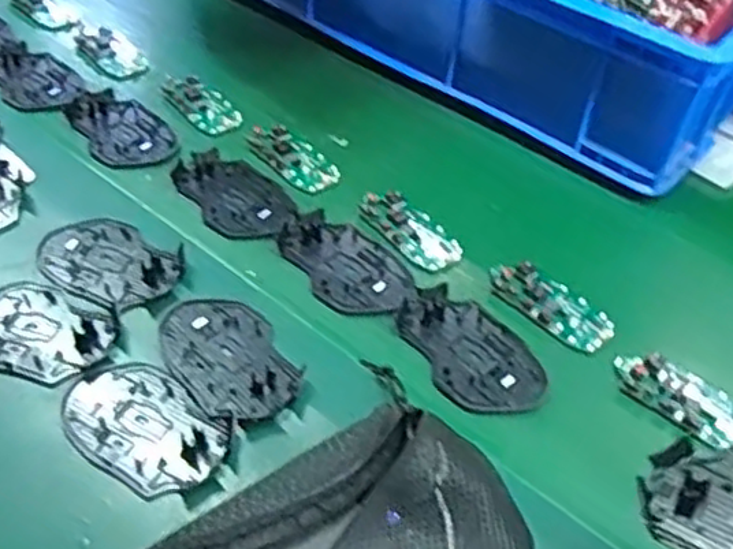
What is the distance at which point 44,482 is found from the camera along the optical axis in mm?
480

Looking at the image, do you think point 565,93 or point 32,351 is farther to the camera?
point 565,93

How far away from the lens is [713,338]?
756mm

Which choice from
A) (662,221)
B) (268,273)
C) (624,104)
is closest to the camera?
(268,273)

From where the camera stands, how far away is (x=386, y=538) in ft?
1.397

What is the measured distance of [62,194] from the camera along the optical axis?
65.7cm

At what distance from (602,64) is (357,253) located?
0.253 meters

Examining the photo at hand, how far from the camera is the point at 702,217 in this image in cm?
74.7

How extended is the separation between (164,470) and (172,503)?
0.072 feet

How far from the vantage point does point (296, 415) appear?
52.9 centimetres

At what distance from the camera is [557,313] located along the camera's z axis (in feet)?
1.988

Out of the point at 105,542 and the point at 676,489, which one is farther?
the point at 105,542

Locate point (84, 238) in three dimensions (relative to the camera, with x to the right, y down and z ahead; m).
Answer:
(-0.218, -0.028, 0.621)

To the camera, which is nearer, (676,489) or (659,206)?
(676,489)

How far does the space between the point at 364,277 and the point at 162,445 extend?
20.0 centimetres

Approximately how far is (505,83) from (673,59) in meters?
0.163

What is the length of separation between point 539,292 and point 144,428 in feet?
0.989

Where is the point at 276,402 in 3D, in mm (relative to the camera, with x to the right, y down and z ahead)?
(-58, 83, 529)

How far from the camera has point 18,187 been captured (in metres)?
0.656

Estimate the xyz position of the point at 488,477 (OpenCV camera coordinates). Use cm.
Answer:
(6.7, 11.2, 45.5)

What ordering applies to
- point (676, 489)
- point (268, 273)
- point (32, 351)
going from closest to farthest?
point (676, 489), point (32, 351), point (268, 273)

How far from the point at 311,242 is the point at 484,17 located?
264 mm

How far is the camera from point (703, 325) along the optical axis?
0.756 m
